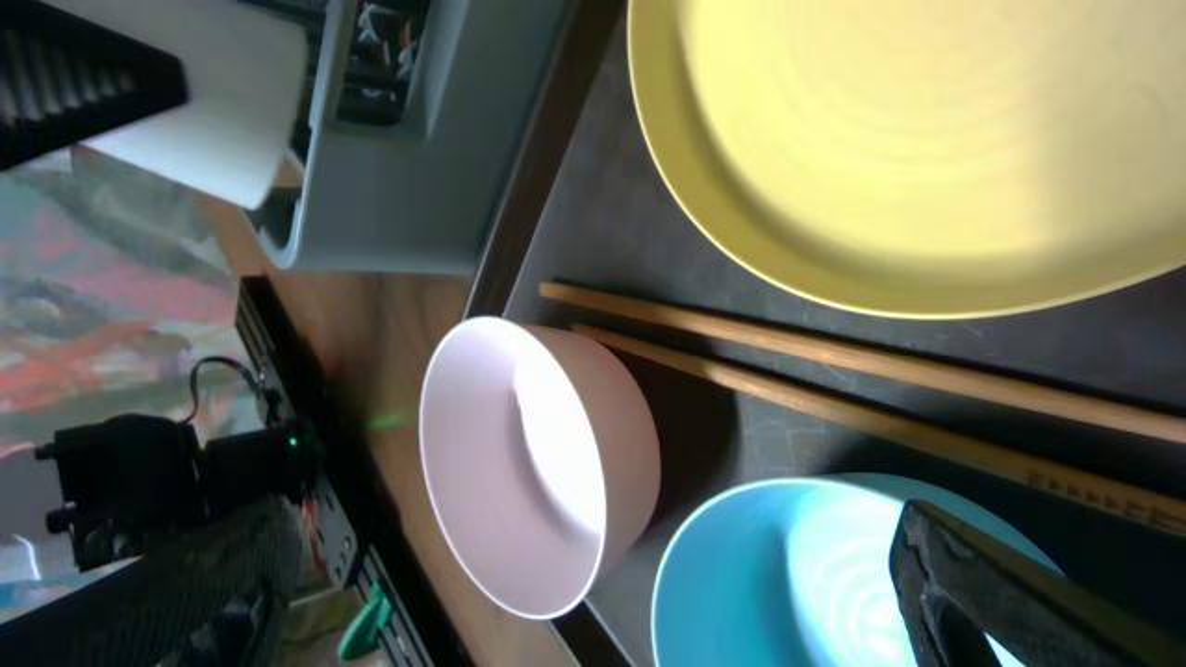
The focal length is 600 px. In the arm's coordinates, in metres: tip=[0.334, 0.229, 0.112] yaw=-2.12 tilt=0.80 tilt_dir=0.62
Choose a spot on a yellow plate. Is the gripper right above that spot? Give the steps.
Yellow plate: pixel (920, 151)
Going straight down, the gripper lands at: (862, 409)
Error right in the image ≈ 0.010 m
Error up in the image ≈ 0.074 m
Image right, in the arm's axes = (cos(yaw), sin(yaw)) = (cos(-2.12), sin(-2.12)) = (-0.522, -0.853)
Image up, in the arm's axes = (-sin(yaw), cos(yaw)) = (0.853, -0.522)
Move = error right · image right + error up · image up = 0.010 · (-0.522, -0.853) + 0.074 · (0.853, -0.522) = (0.058, -0.047) m
Goal = tip + move = (0.334, 0.229) + (0.058, -0.047) = (0.392, 0.182) m
Distance to move = √(0.058² + (-0.047)²) = 0.075 m
Lined up (within 0.02 m)? 0.075 ≥ 0.02, so no
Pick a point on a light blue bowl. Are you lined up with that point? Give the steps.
Light blue bowl: pixel (775, 595)
Going straight down, the gripper lands at: (862, 409)
Error right in the image ≈ -0.022 m
Error up in the image ≈ -0.069 m
Image right, in the arm's axes = (cos(yaw), sin(yaw)) = (cos(-2.12), sin(-2.12)) = (-0.522, -0.853)
Image up, in the arm's axes = (-sin(yaw), cos(yaw)) = (0.853, -0.522)
Move = error right · image right + error up · image up = -0.022 · (-0.522, -0.853) + (-0.069) · (0.853, -0.522) = (-0.047, 0.055) m
Goal = tip + move = (0.334, 0.229) + (-0.047, 0.055) = (0.287, 0.284) m
Distance to move = √((-0.047)² + 0.055²) = 0.072 m
Lined up (within 0.02 m)? 0.072 ≥ 0.02, so no
